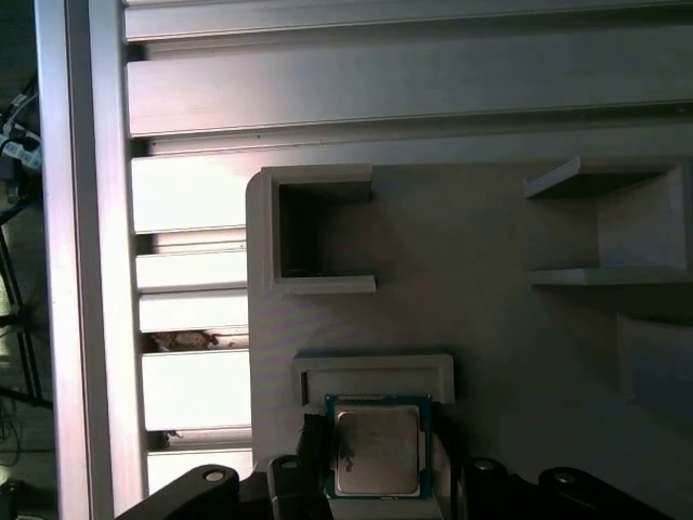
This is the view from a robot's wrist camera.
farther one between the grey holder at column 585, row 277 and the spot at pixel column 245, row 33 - The spot at pixel column 245, row 33.
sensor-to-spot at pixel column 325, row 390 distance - 15.4 centimeters.
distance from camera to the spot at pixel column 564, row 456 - 16.1 centimeters.
